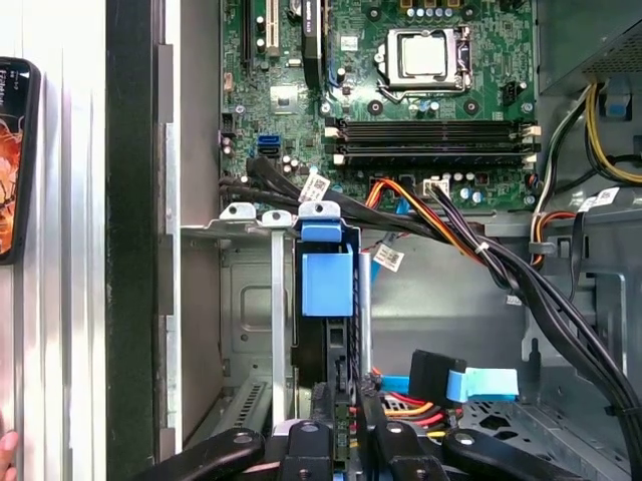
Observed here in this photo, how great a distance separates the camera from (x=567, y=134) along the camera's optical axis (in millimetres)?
313

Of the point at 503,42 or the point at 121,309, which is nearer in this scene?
the point at 121,309

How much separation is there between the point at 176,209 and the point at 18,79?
0.276 m

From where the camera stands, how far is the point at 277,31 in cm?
30.2

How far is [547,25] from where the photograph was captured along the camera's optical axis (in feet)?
1.012

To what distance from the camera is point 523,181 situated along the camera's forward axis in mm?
311

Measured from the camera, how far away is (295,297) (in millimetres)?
171

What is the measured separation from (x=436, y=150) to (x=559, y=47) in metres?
0.118

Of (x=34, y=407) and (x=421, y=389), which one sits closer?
(x=421, y=389)

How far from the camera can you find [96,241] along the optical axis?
329 mm

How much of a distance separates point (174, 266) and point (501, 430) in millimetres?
239

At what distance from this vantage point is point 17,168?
0.318m

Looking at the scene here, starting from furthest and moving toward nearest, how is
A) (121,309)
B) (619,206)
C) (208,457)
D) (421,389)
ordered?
(619,206), (121,309), (421,389), (208,457)

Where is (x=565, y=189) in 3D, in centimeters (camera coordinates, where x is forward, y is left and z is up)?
(31.3, -19.5, 4.4)

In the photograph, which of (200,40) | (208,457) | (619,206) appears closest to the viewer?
(208,457)

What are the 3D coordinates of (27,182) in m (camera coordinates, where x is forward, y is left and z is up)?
(0.323, 0.242, 0.051)

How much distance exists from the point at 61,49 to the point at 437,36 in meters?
0.311

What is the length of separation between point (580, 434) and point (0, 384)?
44.3cm

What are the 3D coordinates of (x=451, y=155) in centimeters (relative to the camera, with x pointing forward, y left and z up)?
(28.1, -9.3, 6.3)

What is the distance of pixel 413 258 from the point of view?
1.078 ft

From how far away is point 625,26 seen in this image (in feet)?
0.752

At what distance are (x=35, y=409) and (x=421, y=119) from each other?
0.397 m

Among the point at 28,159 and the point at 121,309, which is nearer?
the point at 121,309
